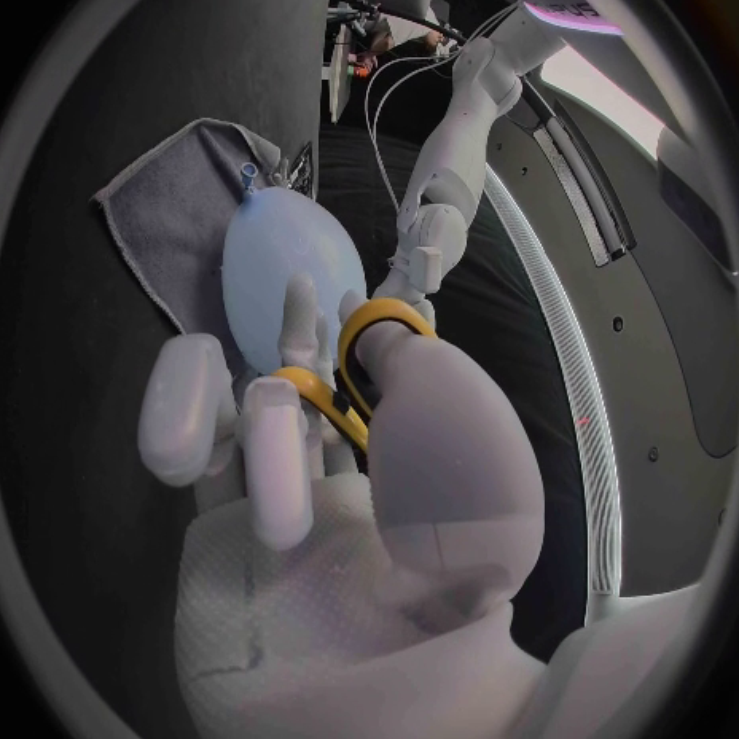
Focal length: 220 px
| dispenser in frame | N. |
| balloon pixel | column 284, row 269 |
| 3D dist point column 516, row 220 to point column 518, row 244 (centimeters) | 19.5 |
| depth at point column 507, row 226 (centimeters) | 158.4 |
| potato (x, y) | Not found. |
